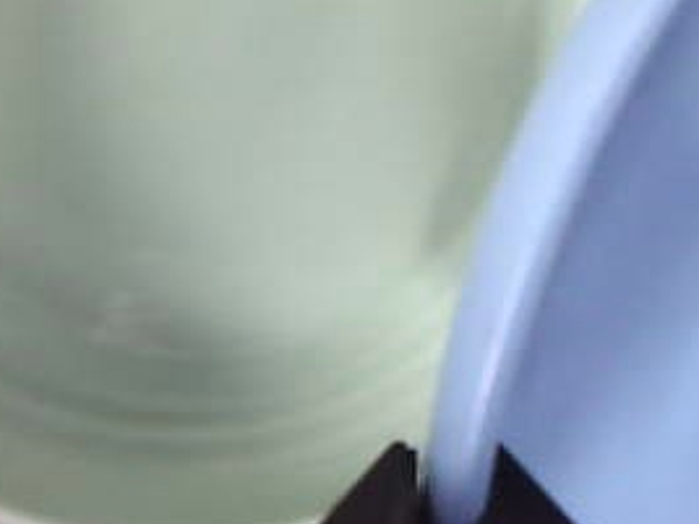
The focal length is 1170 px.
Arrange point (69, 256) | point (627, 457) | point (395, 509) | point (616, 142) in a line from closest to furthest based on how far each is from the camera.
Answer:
1. point (395, 509)
2. point (616, 142)
3. point (627, 457)
4. point (69, 256)

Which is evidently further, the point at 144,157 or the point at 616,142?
the point at 144,157

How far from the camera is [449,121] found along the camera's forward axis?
257 millimetres

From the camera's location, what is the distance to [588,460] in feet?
0.506

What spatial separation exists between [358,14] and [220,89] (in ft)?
0.109

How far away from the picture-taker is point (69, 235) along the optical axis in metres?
0.239

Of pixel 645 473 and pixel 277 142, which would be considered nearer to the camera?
pixel 645 473

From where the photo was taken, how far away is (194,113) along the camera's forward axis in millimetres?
246

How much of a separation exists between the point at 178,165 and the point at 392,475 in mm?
148

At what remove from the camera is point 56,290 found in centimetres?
23.8

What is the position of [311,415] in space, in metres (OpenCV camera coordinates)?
(-0.008, 0.034, 0.264)

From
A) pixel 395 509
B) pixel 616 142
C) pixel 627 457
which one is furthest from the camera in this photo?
pixel 627 457

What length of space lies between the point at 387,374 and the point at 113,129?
80 millimetres

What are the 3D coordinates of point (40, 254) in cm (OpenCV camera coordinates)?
(-6.0, -0.2, 23.5)

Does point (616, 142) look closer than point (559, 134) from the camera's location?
No

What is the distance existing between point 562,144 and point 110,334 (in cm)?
15.7

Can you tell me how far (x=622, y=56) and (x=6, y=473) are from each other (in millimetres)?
156

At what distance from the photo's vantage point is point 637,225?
5.57 inches

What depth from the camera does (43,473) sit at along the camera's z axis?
8.98 inches

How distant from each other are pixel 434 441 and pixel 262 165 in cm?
14.8

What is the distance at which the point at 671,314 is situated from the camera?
155 millimetres

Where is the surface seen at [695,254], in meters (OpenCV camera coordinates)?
(0.046, -0.001, 0.153)

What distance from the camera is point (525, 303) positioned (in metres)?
0.108
